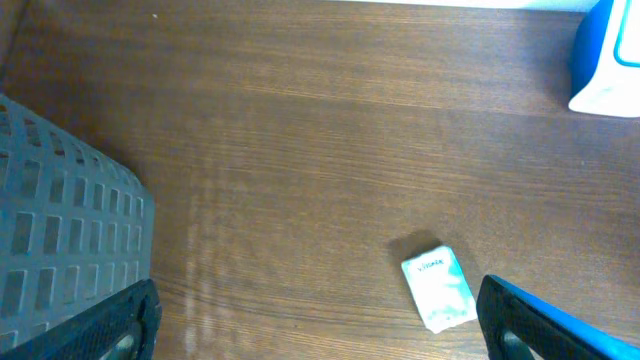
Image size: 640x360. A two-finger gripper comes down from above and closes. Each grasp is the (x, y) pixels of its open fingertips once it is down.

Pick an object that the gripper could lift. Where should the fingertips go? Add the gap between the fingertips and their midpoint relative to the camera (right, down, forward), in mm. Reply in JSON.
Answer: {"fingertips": [[401, 298], [467, 276]], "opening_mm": 76, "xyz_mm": [124, 116, 353]}

